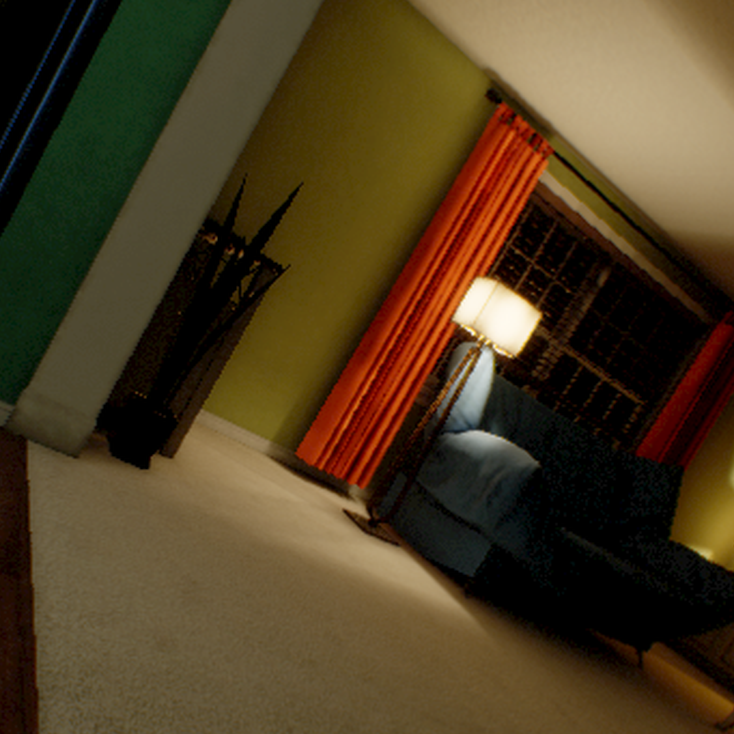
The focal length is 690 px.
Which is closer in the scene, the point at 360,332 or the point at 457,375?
the point at 457,375

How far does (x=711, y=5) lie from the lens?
276 cm

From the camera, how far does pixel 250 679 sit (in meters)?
1.51

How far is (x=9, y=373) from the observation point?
2.05 meters

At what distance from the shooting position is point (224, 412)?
3.87 meters

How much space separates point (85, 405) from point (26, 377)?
0.20m

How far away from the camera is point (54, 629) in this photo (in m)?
1.25

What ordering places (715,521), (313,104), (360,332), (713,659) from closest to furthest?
(313,104), (360,332), (713,659), (715,521)

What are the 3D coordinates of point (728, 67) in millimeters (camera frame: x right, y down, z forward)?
(1419, -1190, 3038)

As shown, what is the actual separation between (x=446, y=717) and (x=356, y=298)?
2559 mm

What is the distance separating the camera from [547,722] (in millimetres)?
2401

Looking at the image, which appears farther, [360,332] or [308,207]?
[360,332]

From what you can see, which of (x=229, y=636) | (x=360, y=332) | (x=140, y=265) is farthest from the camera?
(x=360, y=332)

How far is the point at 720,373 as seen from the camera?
5396mm

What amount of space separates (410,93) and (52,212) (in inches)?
96.4

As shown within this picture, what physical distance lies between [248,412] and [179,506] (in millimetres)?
1633

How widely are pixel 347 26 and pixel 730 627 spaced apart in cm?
516

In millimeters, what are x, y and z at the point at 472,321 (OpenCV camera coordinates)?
(502, -218, 3569)

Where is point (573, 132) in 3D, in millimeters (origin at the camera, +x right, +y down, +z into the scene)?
(1148, -1335, 4216)

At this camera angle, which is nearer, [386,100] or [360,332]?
[386,100]

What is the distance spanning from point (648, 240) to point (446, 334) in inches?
63.6

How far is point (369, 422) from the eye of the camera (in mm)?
4073

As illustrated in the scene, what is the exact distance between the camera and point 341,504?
3.90 meters
